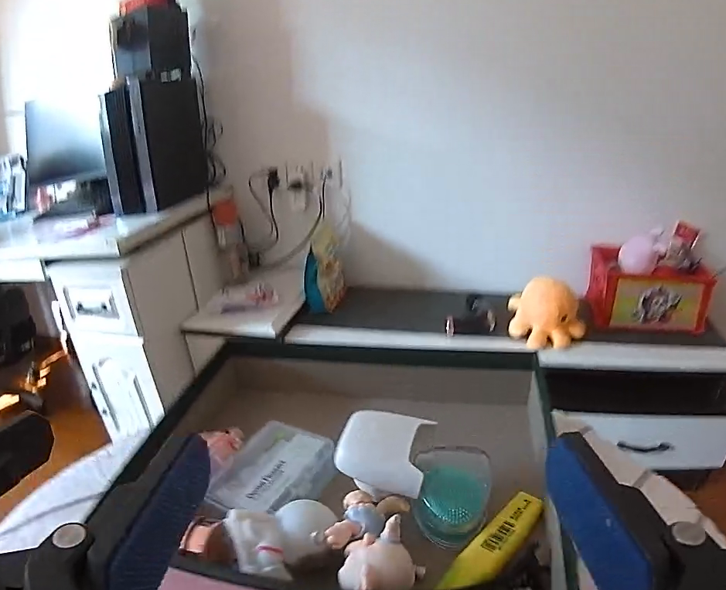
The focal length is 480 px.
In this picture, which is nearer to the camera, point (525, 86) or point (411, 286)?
point (525, 86)

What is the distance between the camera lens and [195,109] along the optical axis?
127.8 cm

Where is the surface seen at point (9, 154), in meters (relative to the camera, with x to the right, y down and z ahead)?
(-1.603, -0.651, 1.656)

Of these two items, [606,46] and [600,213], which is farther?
[600,213]

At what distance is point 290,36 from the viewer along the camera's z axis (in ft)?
4.028

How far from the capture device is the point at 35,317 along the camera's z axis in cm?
195.9

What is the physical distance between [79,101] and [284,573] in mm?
1630

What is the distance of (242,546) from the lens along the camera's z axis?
226 millimetres

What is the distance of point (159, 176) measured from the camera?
1.164 meters

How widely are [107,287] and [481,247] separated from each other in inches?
39.58

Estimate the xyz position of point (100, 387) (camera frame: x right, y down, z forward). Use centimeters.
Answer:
(-75.5, 25.7, 120.2)

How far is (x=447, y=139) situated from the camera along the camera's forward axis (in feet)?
4.079

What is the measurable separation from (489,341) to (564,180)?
0.507m

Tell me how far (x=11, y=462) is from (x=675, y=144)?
57.09 inches

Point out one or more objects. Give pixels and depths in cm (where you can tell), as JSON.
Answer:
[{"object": "white toy", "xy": [384, 451], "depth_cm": 26.8}, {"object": "yellow marker pen", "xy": [496, 532], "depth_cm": 25.5}, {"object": "clear cup", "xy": [454, 497]}]

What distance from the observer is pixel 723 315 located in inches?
47.36

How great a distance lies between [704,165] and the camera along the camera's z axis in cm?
106.6
